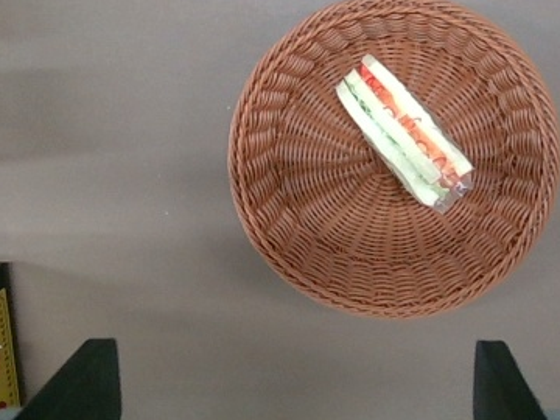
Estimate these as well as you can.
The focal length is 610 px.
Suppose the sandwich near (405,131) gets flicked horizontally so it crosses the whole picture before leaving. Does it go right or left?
Left.
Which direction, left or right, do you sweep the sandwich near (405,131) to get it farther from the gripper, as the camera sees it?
Right.
